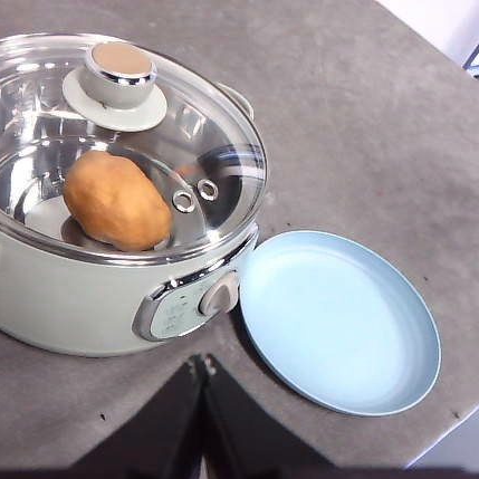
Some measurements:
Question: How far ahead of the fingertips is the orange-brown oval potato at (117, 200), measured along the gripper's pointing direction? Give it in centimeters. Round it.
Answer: 26 cm.

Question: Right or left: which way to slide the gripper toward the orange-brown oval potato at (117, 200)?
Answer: Left.

